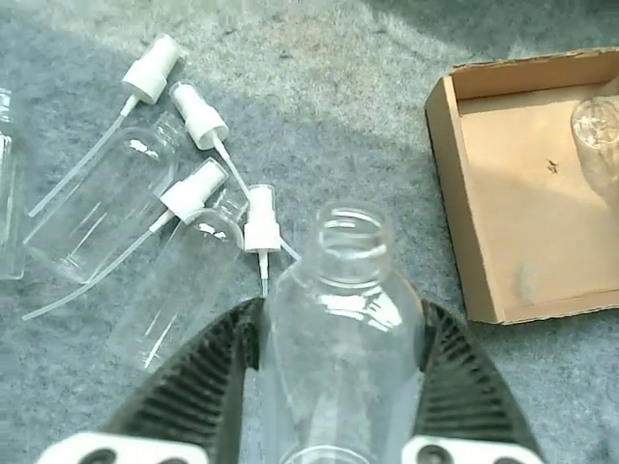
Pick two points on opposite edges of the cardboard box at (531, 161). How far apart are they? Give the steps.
Real span ≈ 15.9 cm
Edges: (519, 60), (551, 318)
Apparent span = √((551 − 519)² + (318 − 60)²) = 260 px
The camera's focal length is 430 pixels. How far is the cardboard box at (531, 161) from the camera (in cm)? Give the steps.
Distance = focal length × real span ÷ apparent span = 430 × 15.9 ÷ 260 = 26.3 cm
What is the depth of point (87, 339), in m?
0.269
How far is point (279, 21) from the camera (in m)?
0.305
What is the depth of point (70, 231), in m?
0.277
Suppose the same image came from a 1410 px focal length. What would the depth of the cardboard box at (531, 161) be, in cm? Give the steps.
Distance = focal length × real span ÷ apparent span = 1410 × 15.9 ÷ 260 = 86.2 cm
